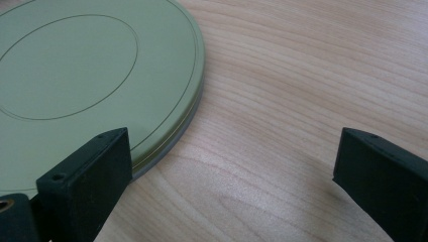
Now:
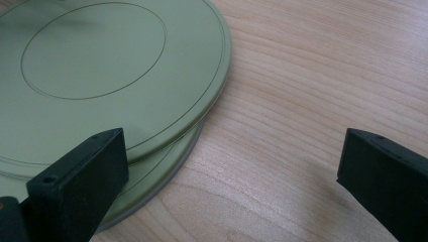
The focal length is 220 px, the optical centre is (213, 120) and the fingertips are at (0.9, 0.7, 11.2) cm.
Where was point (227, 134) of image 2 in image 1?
[221, 111]
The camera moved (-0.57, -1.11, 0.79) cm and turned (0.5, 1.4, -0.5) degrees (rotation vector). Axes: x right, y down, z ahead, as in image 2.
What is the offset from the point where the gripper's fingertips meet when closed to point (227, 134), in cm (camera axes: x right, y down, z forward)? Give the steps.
In image 1: (221, 111)
Lens distortion: small
Corrected for the turn = (221, 111) rotated by (-0.5, -1.4, 0.5) degrees = (216, 113)
Shift in y = 113 - 134 = -21 px
Pixels from centre = 113 - 120 = -7 px
Depth = (focal length * move down - pixels from centre * move ahead) / shift = (220 * (-1.11) - (-7) * 0.79) / (-21) = (-244.2 - (-5.53)) / (-21) = -238.67 / (-21) = 11.4 cm
Right of the camera = (x - centre x) * depth / focal length = (227 - 213) * 11.4 / 220 = 0.7 cm
Down from the camera = (y - centre y) * depth / focal length = (134 - 120) * 11.4 / 220 = 0.7 cm
From the fingertips = (right, down, depth) - fingertips = (0.7, 0.7, 11.4) - (0.9, 0.7, 11.2) = (-0.2, 0.0, 0.2) cm
Is that point where the fingertips would close? yes
